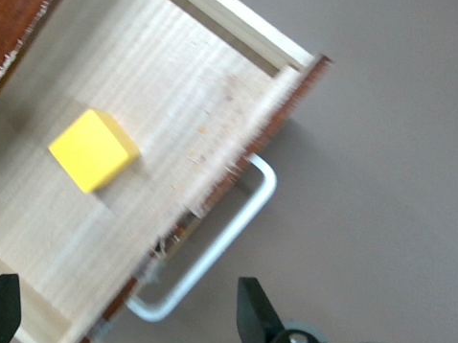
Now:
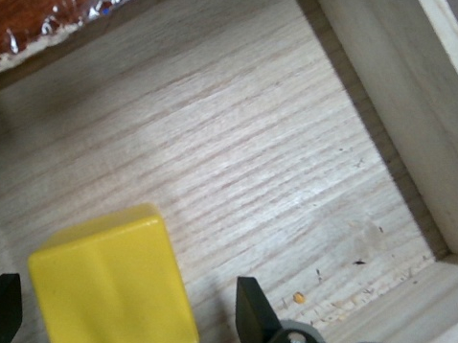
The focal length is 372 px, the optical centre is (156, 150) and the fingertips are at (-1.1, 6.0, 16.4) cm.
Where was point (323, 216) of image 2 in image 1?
[198, 82]
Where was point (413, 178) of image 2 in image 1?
[241, 40]
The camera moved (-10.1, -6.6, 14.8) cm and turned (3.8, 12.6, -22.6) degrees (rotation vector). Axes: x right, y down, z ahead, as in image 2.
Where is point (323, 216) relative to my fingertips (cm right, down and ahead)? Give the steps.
Match in image 1: (198, 82)
Lens distortion: small
Corrected for the turn = (198, 82) rotated by (-3.8, -12.6, 22.6) degrees = (136, 112)
Disparity in x = 136 − 323 = -187 px
Pixels from centre = 136 − 156 = -20 px
Depth = (focal length × move right − pixels from centre × move ahead) ÷ disparity = (372 × (-10.1) − (-20) × 14.8) ÷ (-187) = (-3757.2 − (-296)) ÷ (-187) = -3461.2 ÷ (-187) = 18.5 cm
Right of the camera = (x − centre x) × depth ÷ focal length = (323 − 156) × 18.5 ÷ 372 = 8.3 cm
Down from the camera = (y − centre y) × depth ÷ focal length = (216 − 150) × 18.5 ÷ 372 = 3.3 cm
Offset = (right, down, depth) − fingertips = (8.3, 3.3, 18.5) − (-1.1, 6.0, 16.4) = (9.4, -2.7, 2.1) cm
Would closing now pinch that exact spot? no
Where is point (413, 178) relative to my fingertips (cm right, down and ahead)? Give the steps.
Match in image 1: (241, 40)
Lens distortion: small
Corrected for the turn = (241, 40) rotated by (-3.8, -12.6, 22.6) degrees = (188, 93)
Disparity in x = 188 − 413 = -225 px
Pixels from centre = 188 − 156 = 32 px
Depth = (focal length × move right − pixels from centre × move ahead) ÷ disparity = (372 × (-10.1) − 32 × 14.8) ÷ (-225) = (-3757.2 − 473.6) ÷ (-225) = -4230.8 ÷ (-225) = 18.8 cm
Right of the camera = (x − centre x) × depth ÷ focal length = (413 − 156) × 18.8 ÷ 372 = 13.0 cm
Down from the camera = (y − centre y) × depth ÷ focal length = (178 − 150) × 18.8 ÷ 372 = 1.4 cm
Offset = (right, down, depth) − fingertips = (13.0, 1.4, 18.8) − (-1.1, 6.0, 16.4) = (14.1, -4.6, 2.4) cm
Would closing now pinch that exact spot? no
